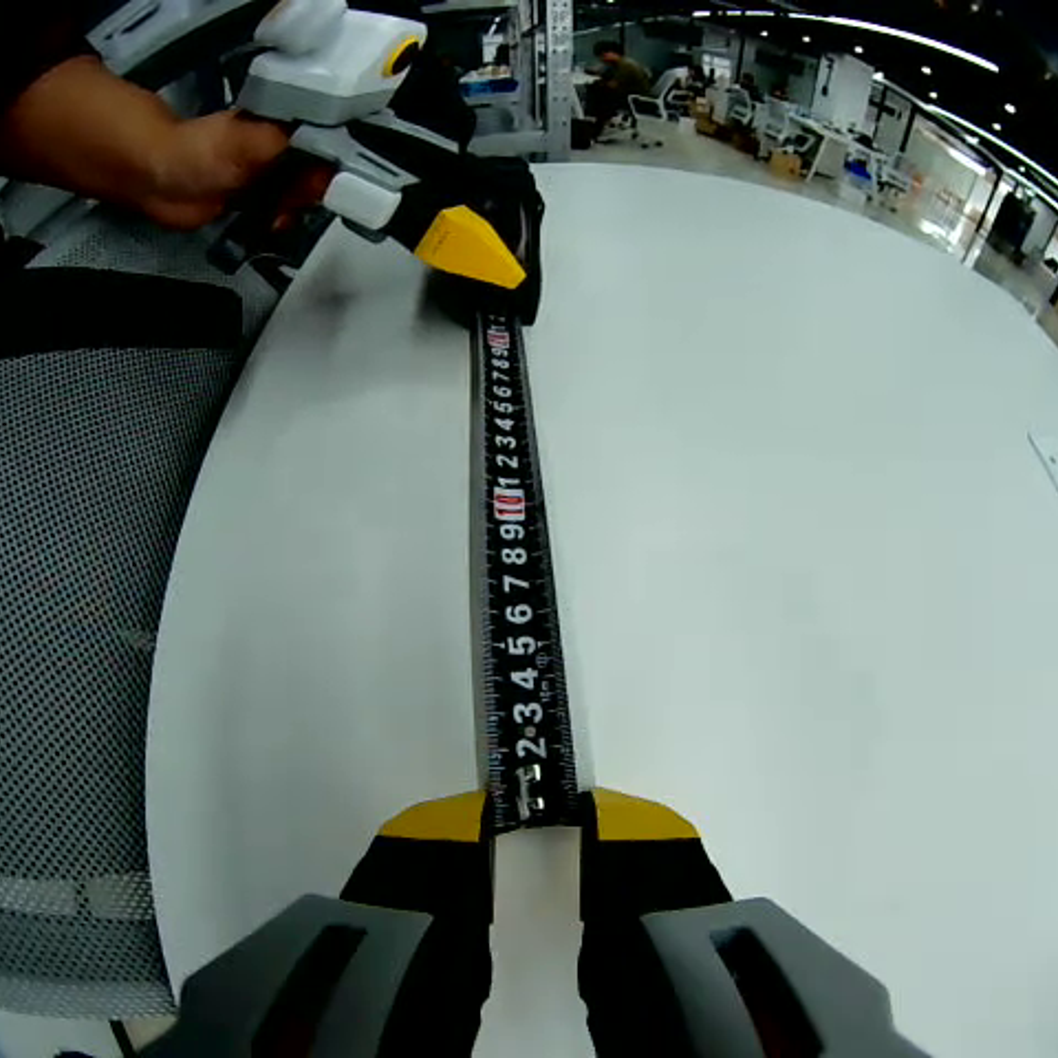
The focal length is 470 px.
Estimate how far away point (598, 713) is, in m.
0.136
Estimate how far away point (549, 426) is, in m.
0.185
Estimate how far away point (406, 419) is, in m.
0.190
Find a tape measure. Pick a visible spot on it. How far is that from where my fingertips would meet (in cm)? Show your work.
Where the fingertips would meet: at (553, 772), depth ~ 12.5 cm
Tape measure: at (530, 765), depth ~ 11.1 cm
Forward = object depth - fingertip depth = 11.1 - 12.5 = -1.4 cm
Right of the fingertips ~ -0.6 cm
Down from the fingertips ~ -0.9 cm
Straight-line distance = sqrt(forward**2 + right**2 + down**2) = sqrt((-1.4)**2 + (-0.6)**2 + (-0.9)**2) = 1.8 cm
